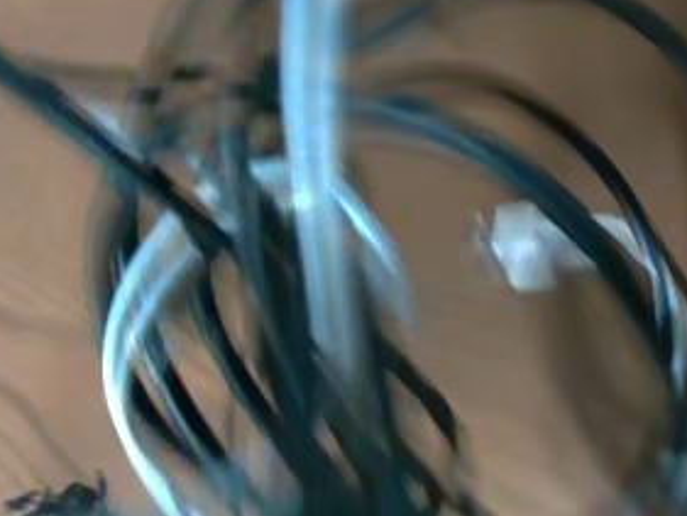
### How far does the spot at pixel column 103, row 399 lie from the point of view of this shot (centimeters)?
Approximately 42.8cm.

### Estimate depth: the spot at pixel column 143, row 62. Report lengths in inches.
It's roughly 18.3in from the lens.

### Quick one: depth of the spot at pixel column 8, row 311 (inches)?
Roughly 21.5in from the viewpoint.

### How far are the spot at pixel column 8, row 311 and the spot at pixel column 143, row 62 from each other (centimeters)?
Best guess: 19.1cm.

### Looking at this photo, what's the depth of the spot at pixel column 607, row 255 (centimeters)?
Roughly 21.4cm.

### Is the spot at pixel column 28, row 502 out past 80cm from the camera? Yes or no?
no

